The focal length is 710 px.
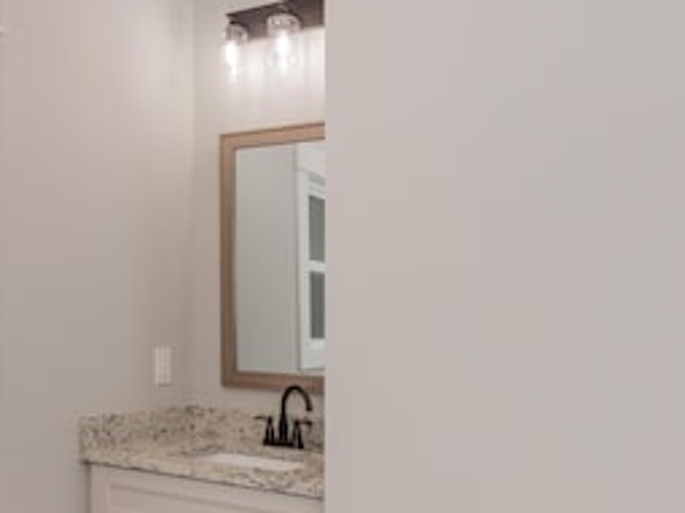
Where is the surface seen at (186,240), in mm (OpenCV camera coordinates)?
(-590, -51, 2616)

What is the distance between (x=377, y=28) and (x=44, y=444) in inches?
57.5

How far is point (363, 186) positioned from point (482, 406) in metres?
0.54

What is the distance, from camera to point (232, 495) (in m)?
1.86

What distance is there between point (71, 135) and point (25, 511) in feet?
3.66

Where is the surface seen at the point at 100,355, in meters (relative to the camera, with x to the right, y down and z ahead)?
(-0.78, 0.32, 2.20)

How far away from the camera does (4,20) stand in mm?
1947

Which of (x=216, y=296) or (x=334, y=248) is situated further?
(x=216, y=296)

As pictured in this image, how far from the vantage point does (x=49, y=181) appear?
6.74 ft

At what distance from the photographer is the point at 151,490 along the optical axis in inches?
78.3

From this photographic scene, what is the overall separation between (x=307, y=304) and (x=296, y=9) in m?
1.01

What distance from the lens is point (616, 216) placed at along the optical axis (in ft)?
4.41

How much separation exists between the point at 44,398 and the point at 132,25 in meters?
1.27

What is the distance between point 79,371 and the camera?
2.12 m

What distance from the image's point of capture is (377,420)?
4.98ft

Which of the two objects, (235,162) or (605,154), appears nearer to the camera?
(605,154)

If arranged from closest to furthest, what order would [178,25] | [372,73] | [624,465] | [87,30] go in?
[624,465], [372,73], [87,30], [178,25]

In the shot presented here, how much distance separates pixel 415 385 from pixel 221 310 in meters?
1.23

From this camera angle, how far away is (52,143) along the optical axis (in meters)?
2.07

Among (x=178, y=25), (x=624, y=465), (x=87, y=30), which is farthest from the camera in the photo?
(x=178, y=25)

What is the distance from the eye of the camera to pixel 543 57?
1.43m

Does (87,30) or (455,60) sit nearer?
(455,60)

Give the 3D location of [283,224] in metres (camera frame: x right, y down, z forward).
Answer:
(-0.22, -0.10, 2.49)
